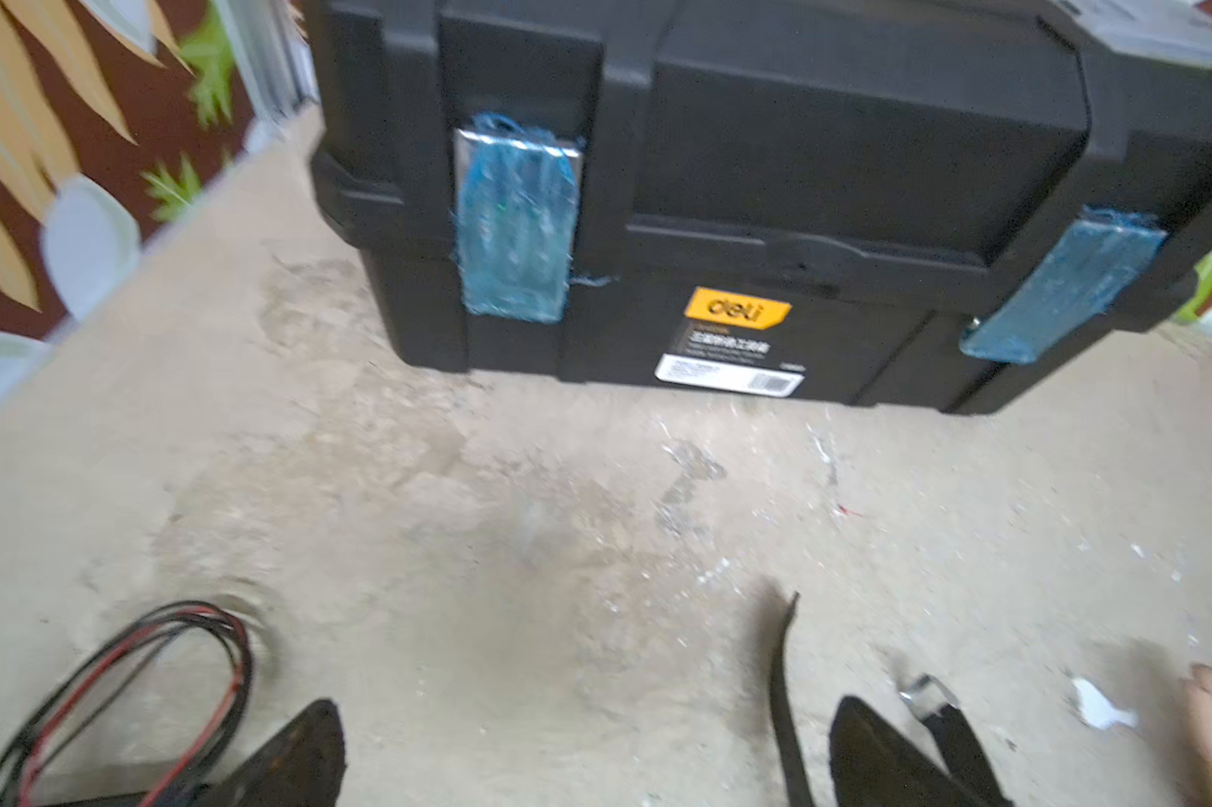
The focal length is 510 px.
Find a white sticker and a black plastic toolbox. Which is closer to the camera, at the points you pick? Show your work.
White sticker: pixel (731, 376), depth ~ 29.5 cm
Black plastic toolbox: pixel (853, 153), depth ~ 19.2 cm
Depths: 19.2 < 29.5
Answer: black plastic toolbox
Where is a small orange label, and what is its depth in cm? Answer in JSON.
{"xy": [735, 310], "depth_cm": 25.3}
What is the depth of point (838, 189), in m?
0.20
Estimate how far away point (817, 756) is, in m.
0.22
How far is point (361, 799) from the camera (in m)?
0.19
